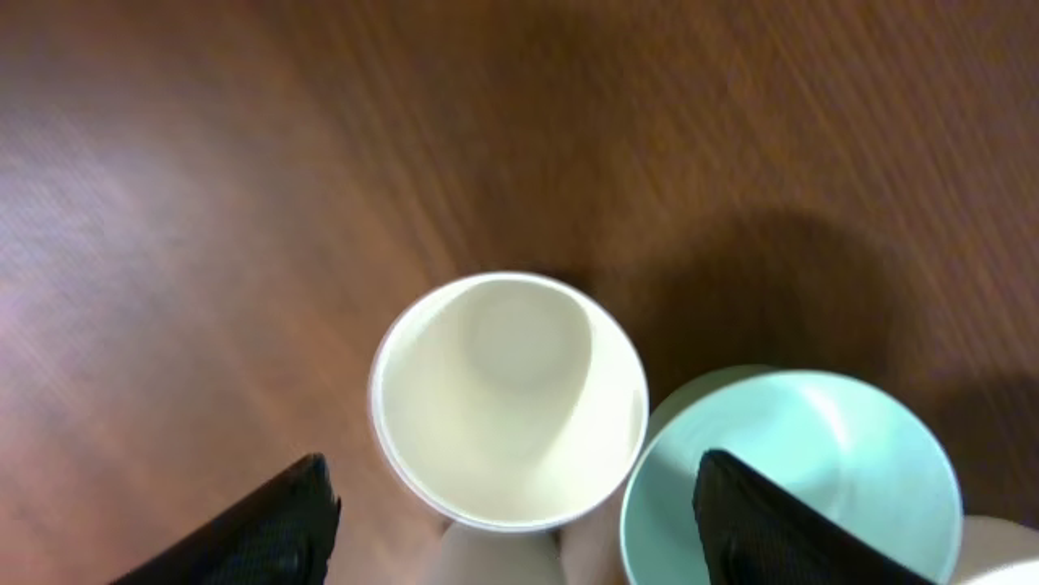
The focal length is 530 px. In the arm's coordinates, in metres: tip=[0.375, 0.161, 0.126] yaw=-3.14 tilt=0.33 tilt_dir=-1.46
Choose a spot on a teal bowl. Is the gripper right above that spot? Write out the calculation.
Teal bowl: pixel (820, 431)
Going straight down, the gripper lands at: (531, 332)
Error right in the image: about 0.128 m
Error up in the image: about -0.042 m
Image right, in the arm's axes = (cos(yaw), sin(yaw)) = (cos(-3.14), sin(-3.14)) = (-1.000, -0.002)
Image up, in the arm's axes = (-sin(yaw), cos(yaw)) = (0.002, -1.000)
Move = error right * image right + error up * image up = 0.128 * (-1.000, -0.002) + (-0.042) * (0.002, -1.000) = (-0.128, 0.042) m
New position = tip + move = (0.375, 0.161) + (-0.128, 0.042) = (0.247, 0.203) m
Length of the move = sqrt((-0.128)^2 + 0.042^2) = 0.135 m
Lined up (within 0.02 m)? 0.135 >= 0.02, so no
